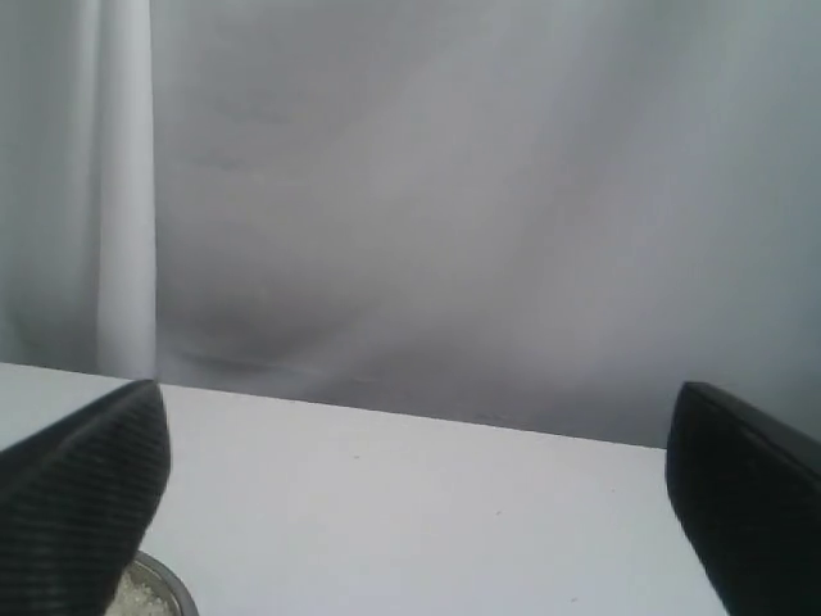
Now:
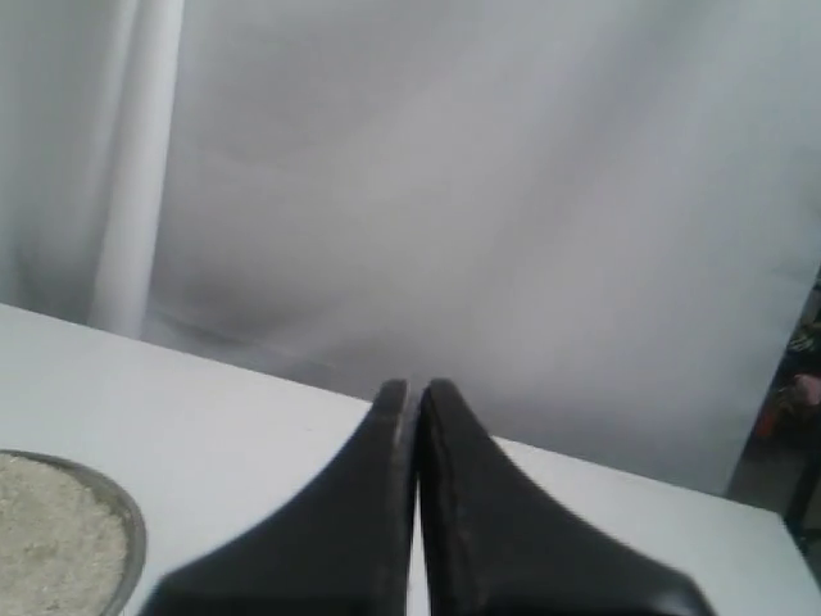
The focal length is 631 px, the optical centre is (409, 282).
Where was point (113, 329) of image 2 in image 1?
[124, 372]
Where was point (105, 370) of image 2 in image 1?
hidden
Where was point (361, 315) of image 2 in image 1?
[388, 321]
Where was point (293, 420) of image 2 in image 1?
[335, 448]
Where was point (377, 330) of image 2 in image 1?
[408, 335]
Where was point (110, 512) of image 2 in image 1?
[154, 595]
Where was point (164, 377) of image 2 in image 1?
[186, 419]
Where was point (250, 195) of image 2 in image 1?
[253, 207]
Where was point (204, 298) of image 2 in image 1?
[216, 324]
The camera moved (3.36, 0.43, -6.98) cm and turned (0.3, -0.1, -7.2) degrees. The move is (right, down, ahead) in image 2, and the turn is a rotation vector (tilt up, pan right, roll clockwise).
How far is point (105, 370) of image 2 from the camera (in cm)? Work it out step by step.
Same point in image 1: hidden, so can't triangulate
Depth by eye ≈ 67.7 cm
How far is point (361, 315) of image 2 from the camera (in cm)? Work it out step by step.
Same point in image 1: (388, 321)
Lens distortion: small
Without the rotation = (388, 321) rotated by (-0.3, 0.1, 7.2) degrees = (384, 321)
Parallax in x = 384 − 361 = 23 px
Pixels from centre = 384 − 409 = -25 px
Depth = (focal length × move right − pixels from centre × move ahead) ÷ parallax = (631 × 3.36 − (-25) × (-6.98)) ÷ 23 = (2120.16 − 174.5) ÷ 23 = 1945.66 ÷ 23 = 84.6 cm
